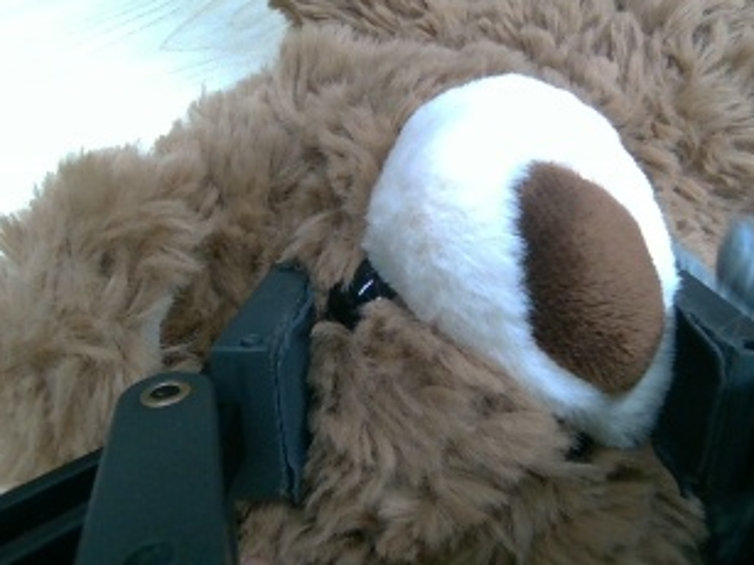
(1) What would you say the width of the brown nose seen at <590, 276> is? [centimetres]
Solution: Maybe 2.0 cm.
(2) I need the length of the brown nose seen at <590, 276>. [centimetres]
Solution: Probably 3.3 cm.
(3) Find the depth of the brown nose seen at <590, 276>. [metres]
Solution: Around 0.077 m.
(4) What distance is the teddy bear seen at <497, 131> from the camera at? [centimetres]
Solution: Somewhere near 8.3 cm.
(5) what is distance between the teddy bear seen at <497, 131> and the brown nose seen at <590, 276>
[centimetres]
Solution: Just about 2.7 cm.
